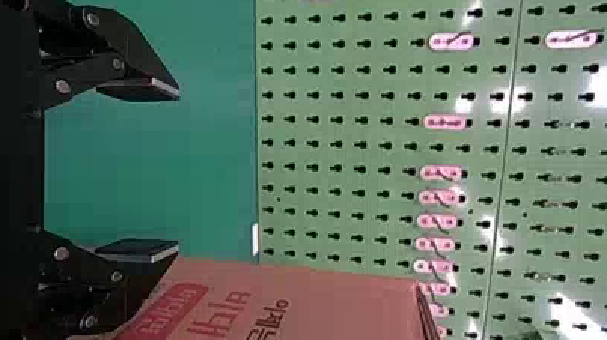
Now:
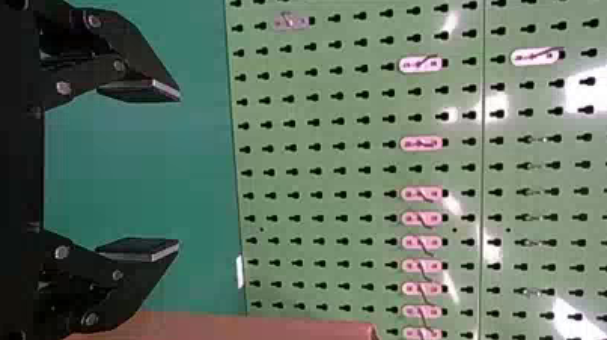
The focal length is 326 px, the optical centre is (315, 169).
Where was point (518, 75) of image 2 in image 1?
[552, 58]
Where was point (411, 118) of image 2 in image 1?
[437, 96]
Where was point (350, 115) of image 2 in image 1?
[374, 89]
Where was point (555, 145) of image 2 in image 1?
[582, 131]
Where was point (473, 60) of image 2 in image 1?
[506, 40]
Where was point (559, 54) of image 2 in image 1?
[597, 38]
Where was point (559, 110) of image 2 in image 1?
[591, 96]
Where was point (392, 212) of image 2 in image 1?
[409, 190]
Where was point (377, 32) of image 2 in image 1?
[409, 6]
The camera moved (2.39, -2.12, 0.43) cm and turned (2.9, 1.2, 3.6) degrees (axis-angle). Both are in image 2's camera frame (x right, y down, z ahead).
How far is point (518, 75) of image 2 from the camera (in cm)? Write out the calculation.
Same point in image 1: (552, 58)
Lens distortion: small
Corrected for the turn = (552, 58) rotated by (-2.9, -1.2, -3.6) degrees = (531, 64)
Shift in x = 531 − 518 = 13 px
Pixels from centre = 531 − 315 = 216 px
Depth = (focal length × move right − pixels from centre × move ahead) ÷ shift = (326 × 2.39 − 216 × 0.43) ÷ 13 = (779.14 − 92.88) ÷ 13 = 686.26 ÷ 13 = 52.8 cm
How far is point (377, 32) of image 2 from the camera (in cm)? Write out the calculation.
Same point in image 1: (409, 6)
Lens distortion: small
Corrected for the turn = (409, 6) rotated by (-2.9, -1.2, -3.6) degrees = (390, 22)
Shift in x = 390 − 377 = 13 px
Pixels from centre = 390 − 315 = 75 px
Depth = (focal length × move right − pixels from centre × move ahead) ÷ shift = (326 × 2.39 − 75 × 0.43) ÷ 13 = (779.14 − 32.25) ÷ 13 = 746.89 ÷ 13 = 57.5 cm
